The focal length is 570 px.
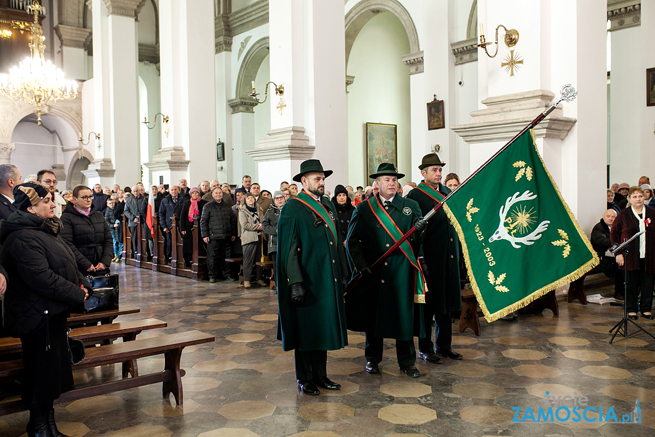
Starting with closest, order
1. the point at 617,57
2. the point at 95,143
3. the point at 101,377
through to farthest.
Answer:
1. the point at 101,377
2. the point at 617,57
3. the point at 95,143

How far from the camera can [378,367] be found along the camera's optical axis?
4.67 m

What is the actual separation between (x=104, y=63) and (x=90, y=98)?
2.84m

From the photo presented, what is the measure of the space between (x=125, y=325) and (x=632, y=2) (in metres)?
12.5

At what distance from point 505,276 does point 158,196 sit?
9132 mm

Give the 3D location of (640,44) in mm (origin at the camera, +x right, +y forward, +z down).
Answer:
(6711, 12242, -3724)

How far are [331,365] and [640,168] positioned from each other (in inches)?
399

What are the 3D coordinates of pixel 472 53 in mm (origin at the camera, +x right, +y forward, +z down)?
(3423, 13461, -3894)

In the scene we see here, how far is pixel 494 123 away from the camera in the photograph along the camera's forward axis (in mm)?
7137

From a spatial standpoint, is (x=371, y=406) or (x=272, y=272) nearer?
(x=371, y=406)

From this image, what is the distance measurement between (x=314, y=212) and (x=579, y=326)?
3.40 meters

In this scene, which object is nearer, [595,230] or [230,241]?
[595,230]

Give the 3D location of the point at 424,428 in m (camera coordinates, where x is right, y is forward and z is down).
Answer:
(0.58, 3.45, 1.27)

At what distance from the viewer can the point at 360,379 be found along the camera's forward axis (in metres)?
4.43

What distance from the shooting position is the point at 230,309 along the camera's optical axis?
7.14 m

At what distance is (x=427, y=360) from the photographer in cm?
485

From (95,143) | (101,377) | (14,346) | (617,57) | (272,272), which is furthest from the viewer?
(95,143)

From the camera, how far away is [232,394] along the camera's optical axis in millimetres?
4145

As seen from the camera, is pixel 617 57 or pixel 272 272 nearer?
pixel 272 272

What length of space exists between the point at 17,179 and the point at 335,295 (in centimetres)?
297

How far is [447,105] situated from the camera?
547 inches

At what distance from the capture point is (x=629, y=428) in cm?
337

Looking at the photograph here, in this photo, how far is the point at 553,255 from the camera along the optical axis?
14.9 feet
